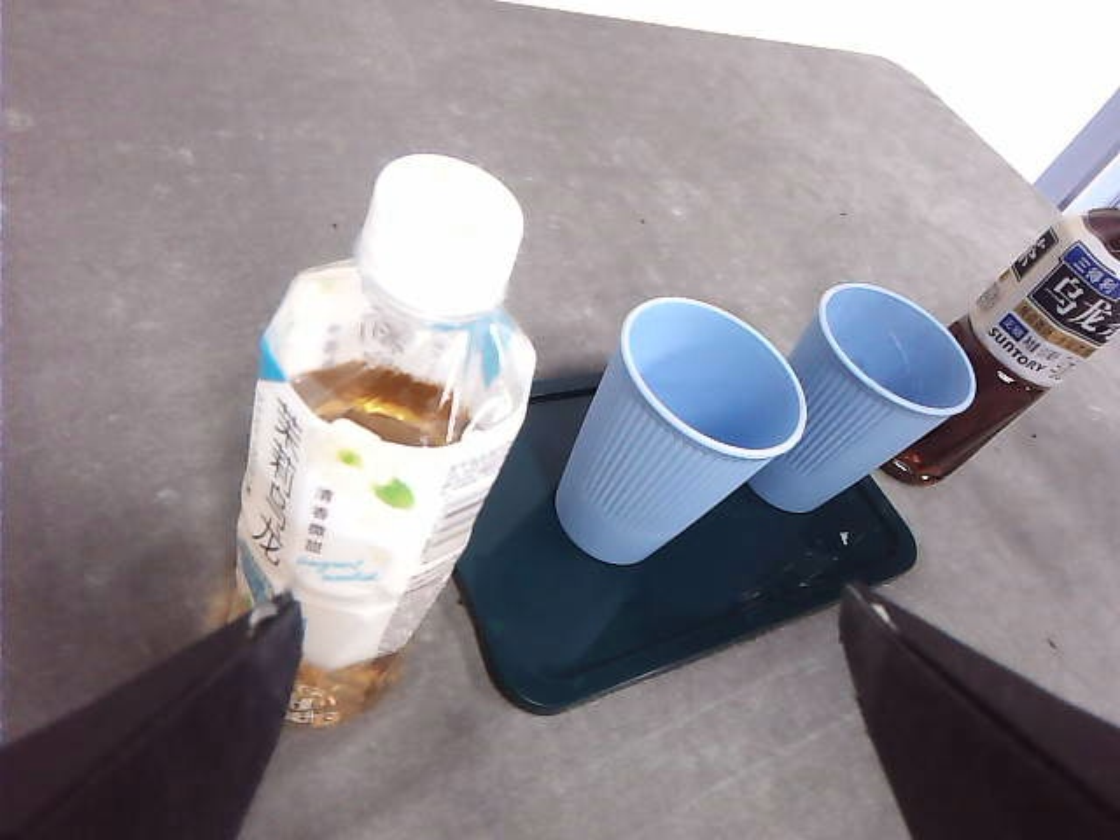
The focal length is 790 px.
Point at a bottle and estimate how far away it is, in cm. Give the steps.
Position in the image: (1047, 314)
Edges: (971, 310), (1049, 388)
Apparent span = √((1049 - 971)² + (388 - 310)²) = 110 px
Physical span ≈ 5.6 cm
Distance from the camera = focal length × physical span / apparent span = 790 × 5.6 / 110 = 40.2 cm
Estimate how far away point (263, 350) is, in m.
0.179
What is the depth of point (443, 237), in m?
0.159
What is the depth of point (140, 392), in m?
0.352
